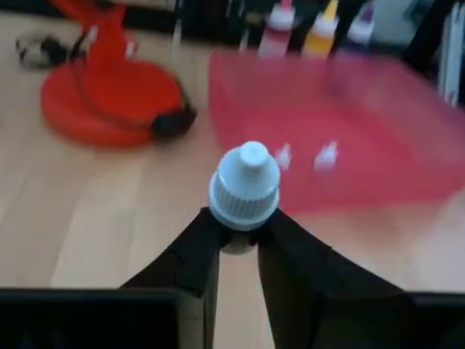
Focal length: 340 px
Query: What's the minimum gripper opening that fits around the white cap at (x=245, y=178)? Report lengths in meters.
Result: 0.017 metres
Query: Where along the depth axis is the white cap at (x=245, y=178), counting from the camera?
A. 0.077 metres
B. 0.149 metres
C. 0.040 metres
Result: A.
